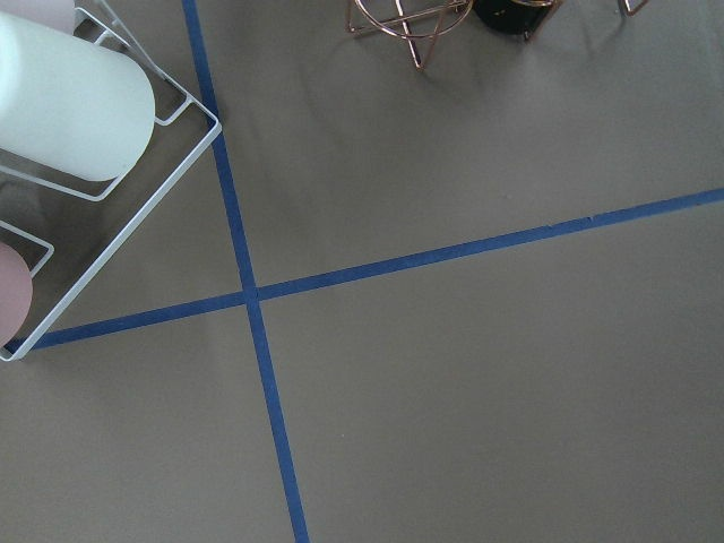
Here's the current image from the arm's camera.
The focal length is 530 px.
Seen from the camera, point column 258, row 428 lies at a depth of 15.1 inches.
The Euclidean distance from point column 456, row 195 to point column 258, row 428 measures 8.9 inches.
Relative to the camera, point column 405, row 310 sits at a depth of 15.5 inches.
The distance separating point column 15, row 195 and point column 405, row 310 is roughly 11.6 inches.
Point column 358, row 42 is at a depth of 15.6 inches.
